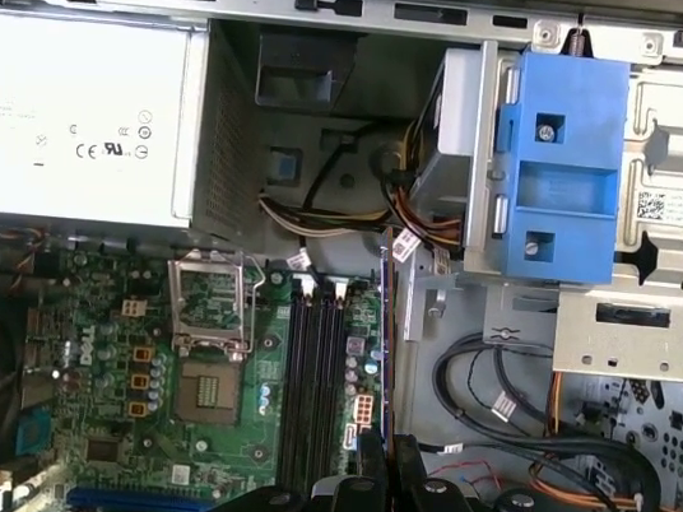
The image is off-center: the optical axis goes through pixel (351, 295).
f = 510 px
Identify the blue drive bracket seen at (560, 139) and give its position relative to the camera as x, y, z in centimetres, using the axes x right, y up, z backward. (7.6, 5.7, -18.4)
